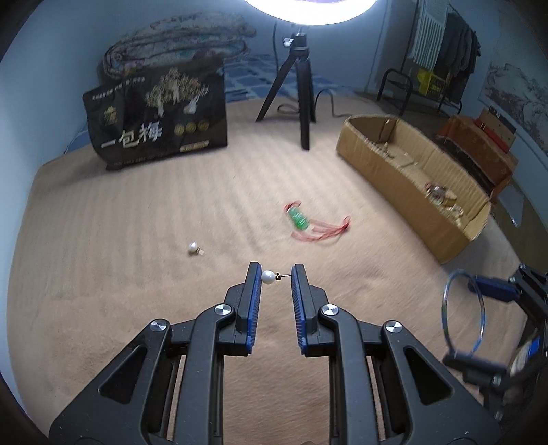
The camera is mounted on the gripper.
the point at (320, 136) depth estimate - 38 centimetres
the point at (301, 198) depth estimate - 27 centimetres
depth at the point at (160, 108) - 25 centimetres
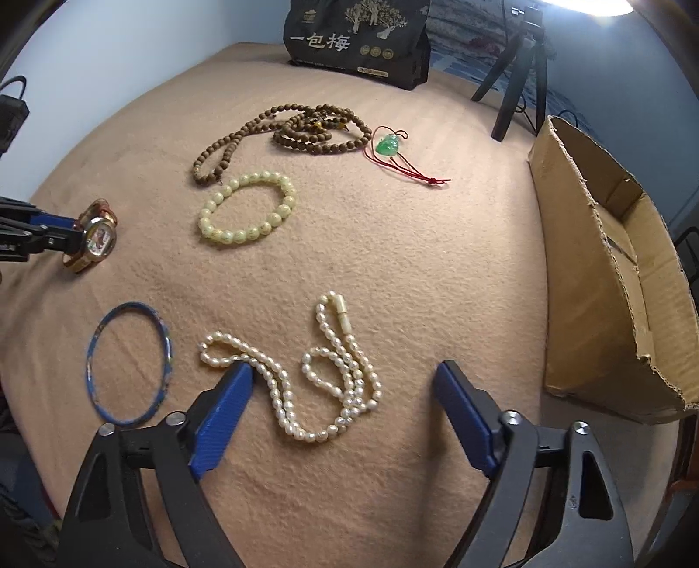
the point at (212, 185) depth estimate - 17 centimetres
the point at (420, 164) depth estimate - 19 centimetres
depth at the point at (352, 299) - 13 centimetres
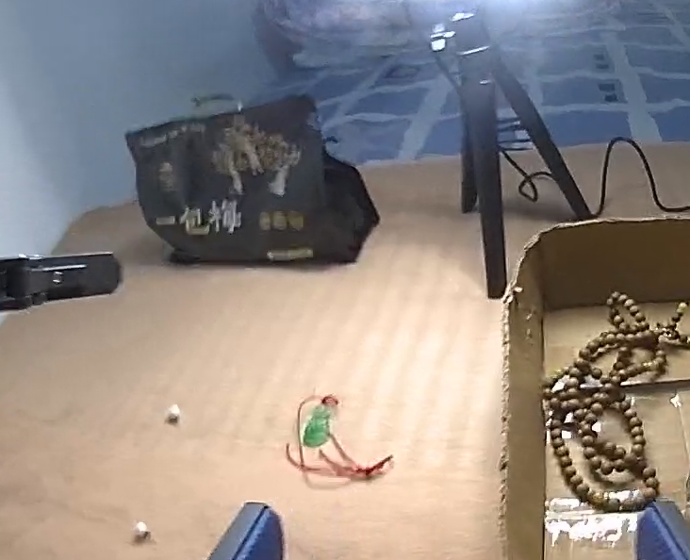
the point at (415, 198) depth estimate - 57 centimetres
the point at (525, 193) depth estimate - 51 centimetres
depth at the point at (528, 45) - 101 centimetres
